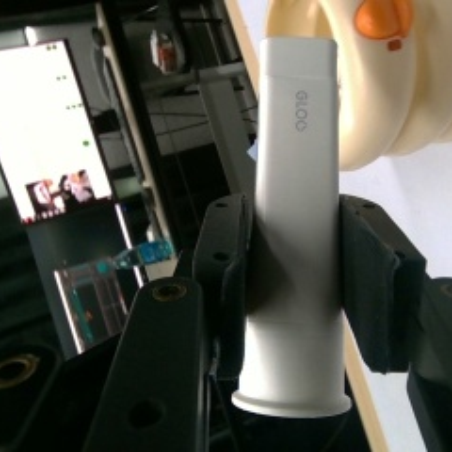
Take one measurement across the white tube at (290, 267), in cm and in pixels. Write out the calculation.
Actual span: about 8.3 cm
Edges: (290, 38), (290, 417)
Span in the image = 417 - 38 = 379 px
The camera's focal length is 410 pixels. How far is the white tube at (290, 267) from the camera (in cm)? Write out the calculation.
Distance from the camera = focal length * actual span / span in the image = 410 * 8.3 / 379 = 9.0 cm
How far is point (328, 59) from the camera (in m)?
0.09
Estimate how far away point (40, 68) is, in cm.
136.7
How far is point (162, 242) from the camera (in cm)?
120.8
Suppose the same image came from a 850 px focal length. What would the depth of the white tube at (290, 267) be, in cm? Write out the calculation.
Distance from the camera = focal length * actual span / span in the image = 850 * 8.3 / 379 = 18.6 cm
